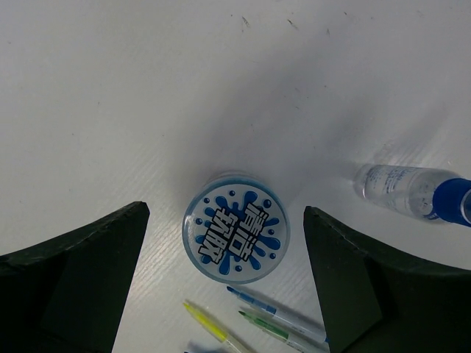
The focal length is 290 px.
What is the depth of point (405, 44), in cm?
22.6
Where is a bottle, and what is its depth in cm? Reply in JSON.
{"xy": [430, 195], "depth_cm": 14.7}
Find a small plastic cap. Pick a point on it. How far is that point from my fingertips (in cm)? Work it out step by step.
Where the fingertips would meet: pixel (223, 211), depth: about 14.9 cm
Small plastic cap: pixel (449, 195), depth: about 13.6 cm
Forward = object depth - fingertip depth = 13.6 - 14.9 = -1.3 cm
Right of the fingertips: about 10.8 cm
Down from the fingertips: about -0.9 cm
Straight-line distance = sqrt(forward^2 + right^2 + down^2) = sqrt((-1.3)^2 + 10.8^2 + (-0.9)^2) = 10.9 cm
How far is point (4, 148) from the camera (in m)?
0.23
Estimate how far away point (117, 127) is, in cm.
23.1
